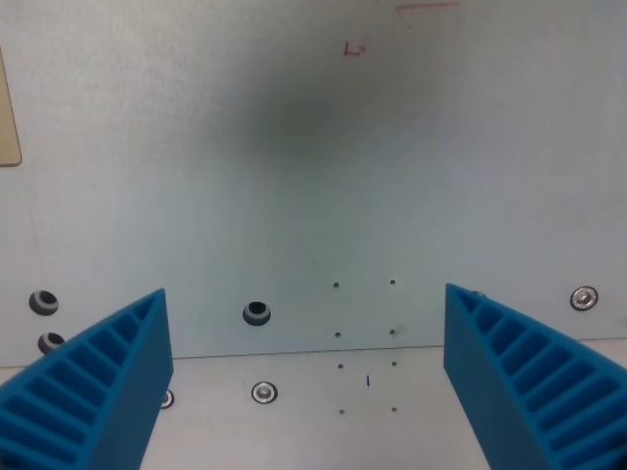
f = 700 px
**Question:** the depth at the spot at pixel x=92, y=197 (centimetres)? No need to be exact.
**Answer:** approx. 45 cm

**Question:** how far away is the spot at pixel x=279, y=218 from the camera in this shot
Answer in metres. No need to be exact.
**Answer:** approx. 0.46 m

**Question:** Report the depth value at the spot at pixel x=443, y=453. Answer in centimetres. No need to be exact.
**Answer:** approx. 55 cm

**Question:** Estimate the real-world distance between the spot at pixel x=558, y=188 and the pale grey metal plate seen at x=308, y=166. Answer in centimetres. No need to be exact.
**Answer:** approx. 16 cm

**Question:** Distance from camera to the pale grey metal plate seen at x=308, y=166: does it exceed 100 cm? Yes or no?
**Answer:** no

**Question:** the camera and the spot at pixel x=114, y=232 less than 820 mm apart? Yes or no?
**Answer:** yes

